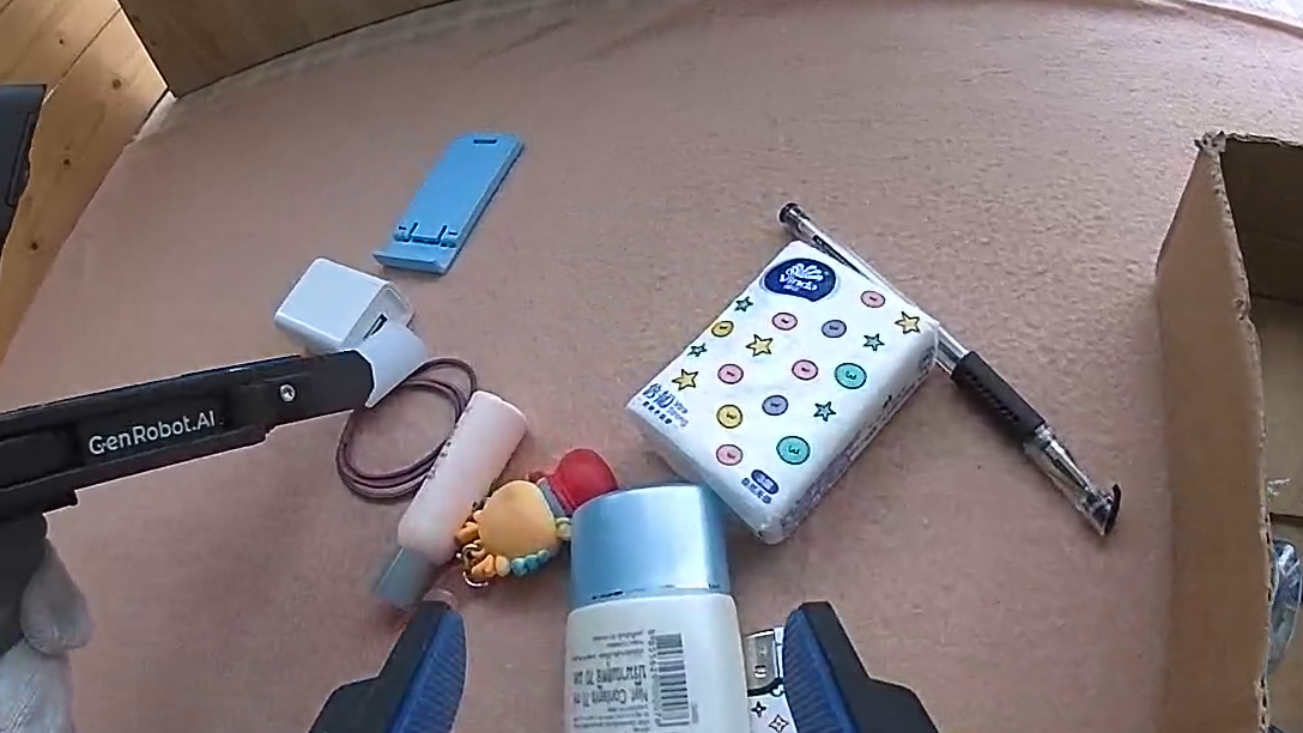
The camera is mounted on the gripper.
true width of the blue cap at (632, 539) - 2.7 cm
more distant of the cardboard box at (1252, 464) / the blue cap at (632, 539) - The blue cap
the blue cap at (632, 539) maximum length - 4.1 cm
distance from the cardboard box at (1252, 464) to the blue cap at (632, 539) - 14.8 cm
